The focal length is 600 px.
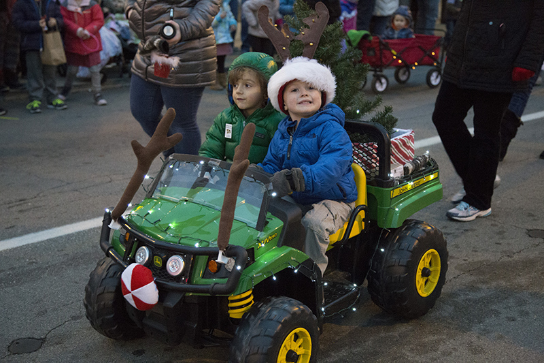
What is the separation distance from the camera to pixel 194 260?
100 inches

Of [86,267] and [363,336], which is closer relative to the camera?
[363,336]

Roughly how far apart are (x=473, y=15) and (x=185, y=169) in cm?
273

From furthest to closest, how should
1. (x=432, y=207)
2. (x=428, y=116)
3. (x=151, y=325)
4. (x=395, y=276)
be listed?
(x=428, y=116)
(x=432, y=207)
(x=395, y=276)
(x=151, y=325)

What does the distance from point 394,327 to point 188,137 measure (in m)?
2.40

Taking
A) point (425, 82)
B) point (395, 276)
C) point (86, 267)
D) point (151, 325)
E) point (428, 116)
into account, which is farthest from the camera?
point (425, 82)

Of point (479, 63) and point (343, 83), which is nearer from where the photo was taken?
point (343, 83)

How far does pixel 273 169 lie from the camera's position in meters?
3.38

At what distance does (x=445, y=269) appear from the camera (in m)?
3.52

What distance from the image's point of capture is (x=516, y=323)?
3.34 metres

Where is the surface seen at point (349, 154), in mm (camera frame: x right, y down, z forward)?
(400, -140, 3070)

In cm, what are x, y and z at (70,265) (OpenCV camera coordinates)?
(-137, 57, 408)

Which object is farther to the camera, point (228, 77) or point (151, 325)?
point (228, 77)

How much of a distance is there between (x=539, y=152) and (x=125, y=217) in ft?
18.2

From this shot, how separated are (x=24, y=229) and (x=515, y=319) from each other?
3586 millimetres

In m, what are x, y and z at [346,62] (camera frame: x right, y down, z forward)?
(0.46, -0.72, 3.66)

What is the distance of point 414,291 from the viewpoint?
3.26 meters

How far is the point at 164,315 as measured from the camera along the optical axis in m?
2.58

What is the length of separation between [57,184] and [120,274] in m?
3.21

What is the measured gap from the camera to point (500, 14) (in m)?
4.40

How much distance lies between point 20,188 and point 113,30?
6.50 m

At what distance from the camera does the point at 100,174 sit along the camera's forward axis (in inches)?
239

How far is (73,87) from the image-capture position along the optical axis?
35.1 ft
